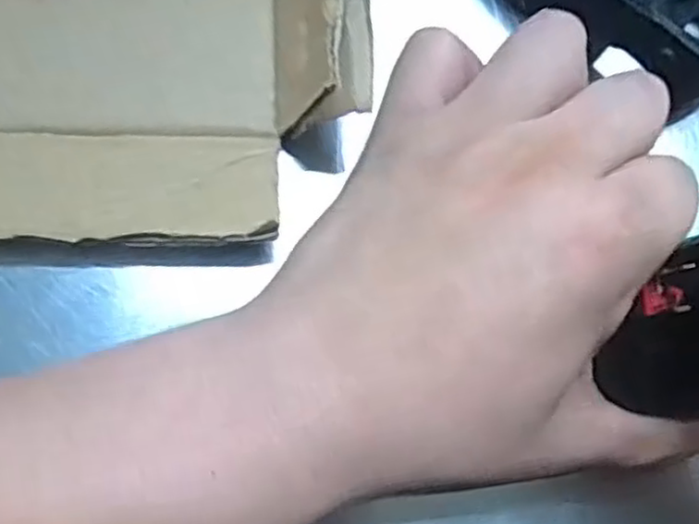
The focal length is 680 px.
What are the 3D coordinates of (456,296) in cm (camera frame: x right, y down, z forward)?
(2.3, 0.8, 15.3)

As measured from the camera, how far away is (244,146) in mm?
209

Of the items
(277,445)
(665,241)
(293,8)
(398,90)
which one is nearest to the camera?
(277,445)

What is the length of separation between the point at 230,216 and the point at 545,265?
0.09m

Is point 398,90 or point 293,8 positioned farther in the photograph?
point 293,8

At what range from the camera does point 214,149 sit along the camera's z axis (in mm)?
207

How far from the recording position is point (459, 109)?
7.14 inches

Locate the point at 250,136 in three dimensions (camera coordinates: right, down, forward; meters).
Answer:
(-0.031, -0.036, 0.211)

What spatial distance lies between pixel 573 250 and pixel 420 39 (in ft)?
0.24

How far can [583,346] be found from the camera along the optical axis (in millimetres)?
162

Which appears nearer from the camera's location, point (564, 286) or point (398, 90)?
point (564, 286)

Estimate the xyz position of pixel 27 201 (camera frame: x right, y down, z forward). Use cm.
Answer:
(-9.2, -1.6, 19.1)

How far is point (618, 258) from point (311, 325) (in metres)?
0.07

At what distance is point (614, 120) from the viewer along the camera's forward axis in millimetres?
180

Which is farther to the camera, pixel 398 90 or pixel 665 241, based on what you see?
pixel 398 90

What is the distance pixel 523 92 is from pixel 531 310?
56mm

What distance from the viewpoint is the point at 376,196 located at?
177 millimetres

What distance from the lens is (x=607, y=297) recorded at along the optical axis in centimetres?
16.0

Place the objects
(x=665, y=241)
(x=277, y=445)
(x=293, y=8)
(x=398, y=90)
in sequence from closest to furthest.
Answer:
(x=277, y=445)
(x=665, y=241)
(x=398, y=90)
(x=293, y=8)

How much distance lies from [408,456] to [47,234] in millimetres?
117

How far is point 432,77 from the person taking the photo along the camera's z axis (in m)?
0.19

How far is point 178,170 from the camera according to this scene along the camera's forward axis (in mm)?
202

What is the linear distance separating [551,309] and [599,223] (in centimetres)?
2.2
